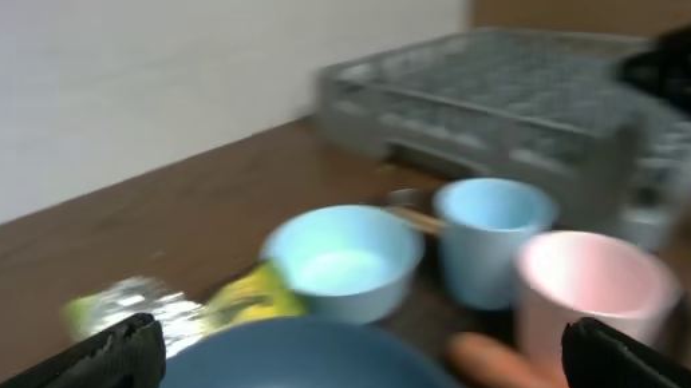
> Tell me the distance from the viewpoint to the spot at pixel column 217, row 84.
64.9 cm.
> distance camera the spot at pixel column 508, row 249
29.5 cm.
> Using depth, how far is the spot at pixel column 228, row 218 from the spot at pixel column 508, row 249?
31.7 cm.
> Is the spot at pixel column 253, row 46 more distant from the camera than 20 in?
Yes.
